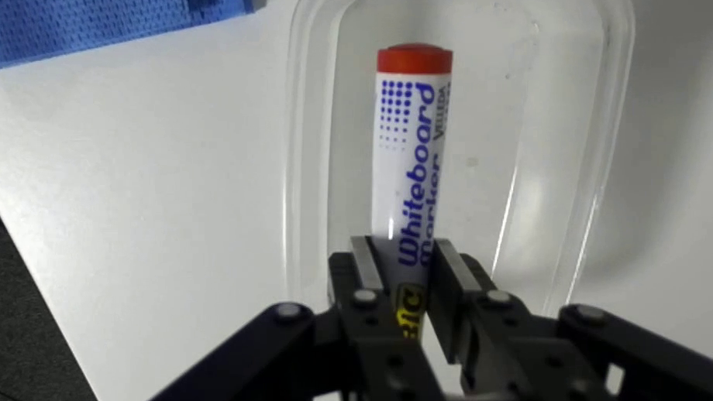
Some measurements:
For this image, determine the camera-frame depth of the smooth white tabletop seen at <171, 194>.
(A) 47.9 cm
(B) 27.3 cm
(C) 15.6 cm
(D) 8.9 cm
(B)
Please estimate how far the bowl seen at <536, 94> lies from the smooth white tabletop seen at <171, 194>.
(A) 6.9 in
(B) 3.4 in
(A)
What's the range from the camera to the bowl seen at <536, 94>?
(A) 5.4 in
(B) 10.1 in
(B)
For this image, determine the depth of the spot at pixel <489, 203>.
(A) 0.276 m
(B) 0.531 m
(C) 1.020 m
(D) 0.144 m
(A)
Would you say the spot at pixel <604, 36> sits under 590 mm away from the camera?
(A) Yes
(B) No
(A)
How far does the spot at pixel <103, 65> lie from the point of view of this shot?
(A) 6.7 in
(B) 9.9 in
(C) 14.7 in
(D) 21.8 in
(B)
